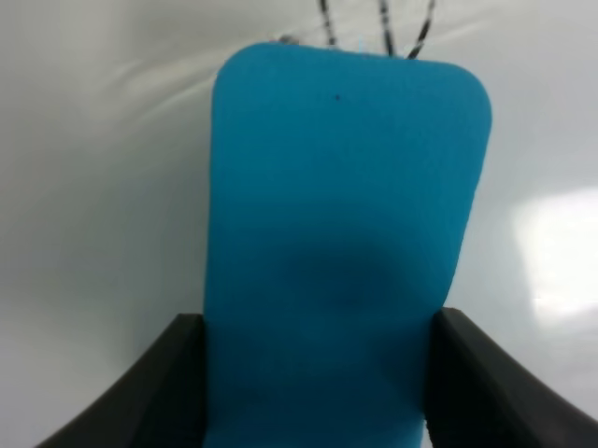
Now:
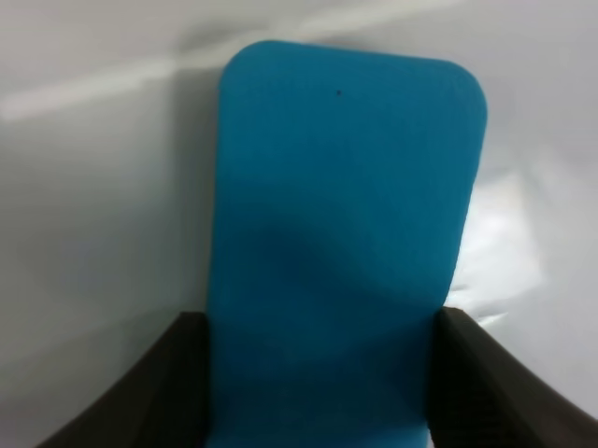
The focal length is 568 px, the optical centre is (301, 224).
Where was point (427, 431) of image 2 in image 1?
on the gripper
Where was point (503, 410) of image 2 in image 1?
on the gripper
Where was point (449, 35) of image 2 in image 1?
out of view
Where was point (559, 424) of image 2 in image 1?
on the gripper
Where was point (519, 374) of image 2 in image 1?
on the gripper
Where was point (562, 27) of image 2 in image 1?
out of view
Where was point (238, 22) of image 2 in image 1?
out of view
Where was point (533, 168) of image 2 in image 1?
out of view
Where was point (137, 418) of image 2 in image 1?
on the gripper
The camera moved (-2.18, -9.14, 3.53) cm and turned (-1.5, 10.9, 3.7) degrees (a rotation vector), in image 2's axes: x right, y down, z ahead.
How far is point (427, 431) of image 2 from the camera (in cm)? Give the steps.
In image 1: it moves with the camera, so can't triangulate
Depth by eye ~ 11.8 cm
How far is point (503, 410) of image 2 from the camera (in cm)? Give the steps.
In image 1: it moves with the camera, so can't triangulate
Depth by eye ~ 8.3 cm
